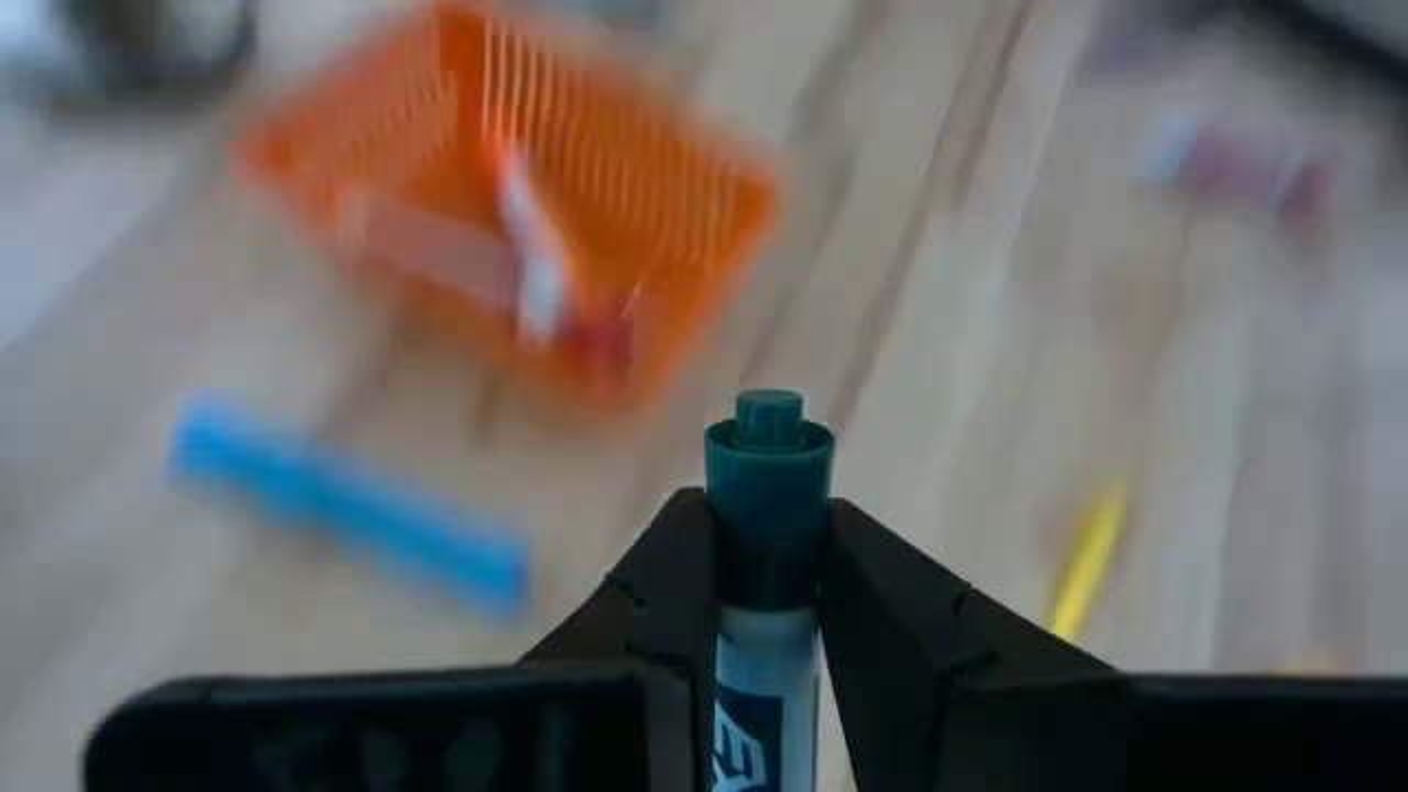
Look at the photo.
Suppose the yellow marker @ (1103,529) and the dark green cap @ (771,449) were aligned directly in front of the lens, one behind the other. Which would be hidden, the yellow marker @ (1103,529) or the dark green cap @ (771,449)?
The yellow marker.
Would a small pan to the left move the yellow marker @ (1103,529) closer to the edge of the picture?
Yes.
Would the horizontal pixel coordinate of the centre be larger than that of the yellow marker @ (1103,529)?
No.
If this image were mirrored left-to-right, would the dark green cap @ (771,449) then be to the right or left of the blue marker @ (311,485)?
Left.
